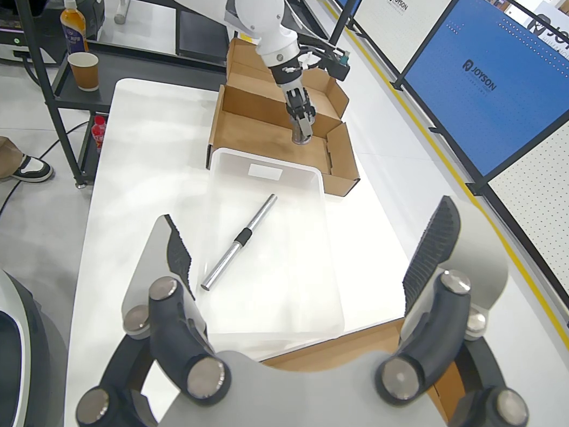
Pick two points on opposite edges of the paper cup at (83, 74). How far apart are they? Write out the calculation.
Real span ≈ 10.4 cm
Opposite edges: (83, 52), (83, 90)
Span in the image = 90 - 52 = 38 px
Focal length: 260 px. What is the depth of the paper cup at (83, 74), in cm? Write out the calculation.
Depth = focal length × real span / span in the image = 260 × 10.4 / 38 = 71.2 cm
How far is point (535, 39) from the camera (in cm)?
155.7
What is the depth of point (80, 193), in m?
1.06
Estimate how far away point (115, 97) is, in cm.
50.9
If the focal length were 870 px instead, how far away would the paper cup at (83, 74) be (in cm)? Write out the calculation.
Depth = focal length × real span / span in the image = 870 × 10.4 / 38 = 238.1 cm
